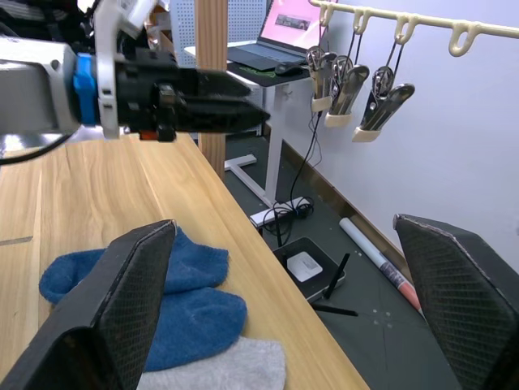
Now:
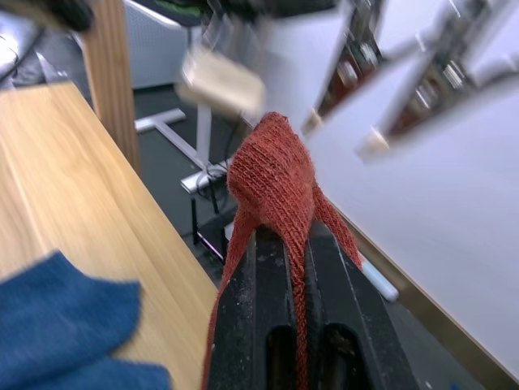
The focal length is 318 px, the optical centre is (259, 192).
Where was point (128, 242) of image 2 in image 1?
[220, 229]
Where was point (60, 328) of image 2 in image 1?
[181, 268]
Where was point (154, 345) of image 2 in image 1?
[236, 287]
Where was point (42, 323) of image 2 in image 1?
[171, 264]
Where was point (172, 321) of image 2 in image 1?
[248, 277]
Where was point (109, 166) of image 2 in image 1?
[208, 182]
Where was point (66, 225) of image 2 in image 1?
[181, 215]
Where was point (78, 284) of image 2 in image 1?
[191, 246]
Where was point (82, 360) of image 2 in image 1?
[194, 286]
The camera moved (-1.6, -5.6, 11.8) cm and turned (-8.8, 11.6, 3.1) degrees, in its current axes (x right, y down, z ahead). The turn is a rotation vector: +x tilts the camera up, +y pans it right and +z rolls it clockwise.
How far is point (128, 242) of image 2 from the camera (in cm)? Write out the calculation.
In image 1: (220, 229)
Lens distortion: small
Corrected for the turn = (220, 229) rotated by (8.8, -11.6, -3.1) degrees = (153, 184)
Parallax in y = 184 - 242 = -58 px
Pixels from centre = 184 - 192 = -8 px
Depth = (focal length × move down - pixels from centre × move ahead) / parallax = (318 × (-5.6) - (-8) × 11.8) / (-58) = (-1780.8 - (-94.4)) / (-58) = -1686.4 / (-58) = 29.1 cm
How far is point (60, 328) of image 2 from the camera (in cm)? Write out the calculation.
In image 1: (181, 268)
Lens distortion: small
Corrected for the turn = (181, 268) rotated by (8.8, -11.6, -3.1) degrees = (114, 227)
Parallax in y = 227 - 328 = -101 px
Pixels from centre = 227 - 192 = 35 px
Depth = (focal length × move down - pixels from centre × move ahead) / parallax = (318 × (-5.6) - 35 × 11.8) / (-101) = (-1780.8 - 413) / (-101) = -2193.8 / (-101) = 21.7 cm
